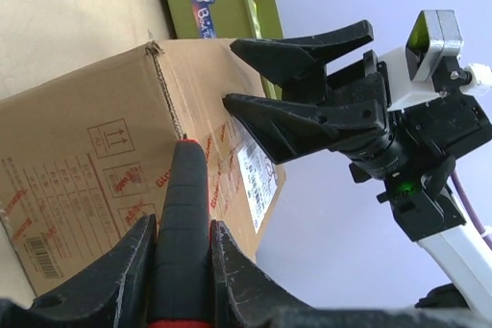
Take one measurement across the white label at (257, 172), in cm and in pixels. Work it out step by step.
True size ≈ 7.4 cm
Edge pixels: (250, 140), (267, 210)
Size in pixels = √((267 − 250)² + (210 − 140)²) = 72 px
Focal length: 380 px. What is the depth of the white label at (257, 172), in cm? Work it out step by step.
Distance from the camera = focal length × true size ÷ size in pixels = 380 × 7.4 ÷ 72 = 39.1 cm
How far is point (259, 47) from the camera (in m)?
0.343
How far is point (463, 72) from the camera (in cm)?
27.1
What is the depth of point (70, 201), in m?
0.286
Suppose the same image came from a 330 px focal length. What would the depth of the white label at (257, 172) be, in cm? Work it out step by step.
Distance from the camera = focal length × true size ÷ size in pixels = 330 × 7.4 ÷ 72 = 33.9 cm
